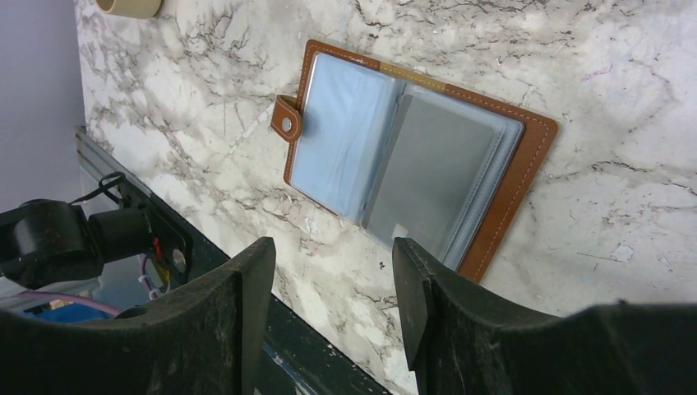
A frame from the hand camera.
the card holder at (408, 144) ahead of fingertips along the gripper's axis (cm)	6.6
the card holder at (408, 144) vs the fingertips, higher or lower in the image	higher
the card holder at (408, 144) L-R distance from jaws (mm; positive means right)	39
